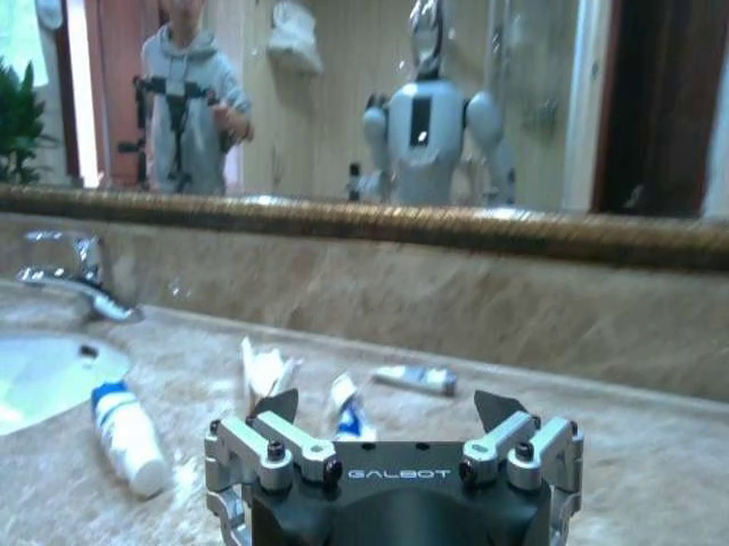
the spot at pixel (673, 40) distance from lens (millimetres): 1198
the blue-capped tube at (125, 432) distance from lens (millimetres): 325
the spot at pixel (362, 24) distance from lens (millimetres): 2961
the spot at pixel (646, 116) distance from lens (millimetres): 1332
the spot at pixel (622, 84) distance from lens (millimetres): 1396
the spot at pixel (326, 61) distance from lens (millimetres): 3044
